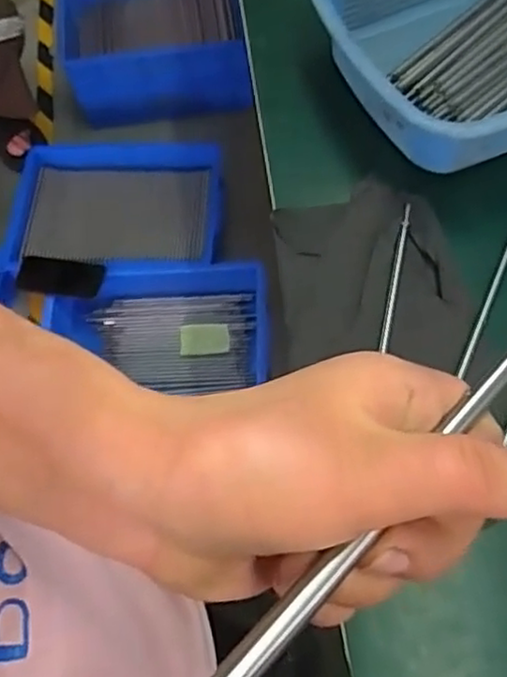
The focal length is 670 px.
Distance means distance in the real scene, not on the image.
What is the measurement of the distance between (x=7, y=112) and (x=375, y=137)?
1.004 meters

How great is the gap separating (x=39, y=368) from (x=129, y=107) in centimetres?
140.7

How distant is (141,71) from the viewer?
1367mm

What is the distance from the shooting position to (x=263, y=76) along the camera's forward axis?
26.77 inches

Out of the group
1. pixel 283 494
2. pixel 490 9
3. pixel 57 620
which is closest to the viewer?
pixel 283 494

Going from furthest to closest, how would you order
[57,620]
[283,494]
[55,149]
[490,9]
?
[55,149] → [490,9] → [57,620] → [283,494]

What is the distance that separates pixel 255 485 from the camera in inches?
6.20

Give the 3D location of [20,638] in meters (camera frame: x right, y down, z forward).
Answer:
(-0.075, 0.096, 0.235)

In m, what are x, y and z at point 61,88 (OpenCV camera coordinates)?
(-0.409, -0.538, 1.445)

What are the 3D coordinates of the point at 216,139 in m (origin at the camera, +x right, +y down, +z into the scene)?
(-0.078, -0.428, 1.421)

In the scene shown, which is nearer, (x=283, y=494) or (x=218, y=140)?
(x=283, y=494)

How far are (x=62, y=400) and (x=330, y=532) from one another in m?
0.075

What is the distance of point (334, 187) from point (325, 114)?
0.074 m

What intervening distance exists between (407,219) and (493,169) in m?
0.101

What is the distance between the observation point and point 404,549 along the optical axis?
0.567 ft

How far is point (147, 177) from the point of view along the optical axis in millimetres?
1444

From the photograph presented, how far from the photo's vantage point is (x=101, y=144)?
1407 millimetres

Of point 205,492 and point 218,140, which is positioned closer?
point 205,492

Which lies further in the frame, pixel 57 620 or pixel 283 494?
pixel 57 620

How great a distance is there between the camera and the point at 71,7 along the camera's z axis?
1.572m

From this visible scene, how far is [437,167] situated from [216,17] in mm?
1103

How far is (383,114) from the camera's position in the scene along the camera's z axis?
22.65 inches

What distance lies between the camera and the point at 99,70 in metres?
1.369
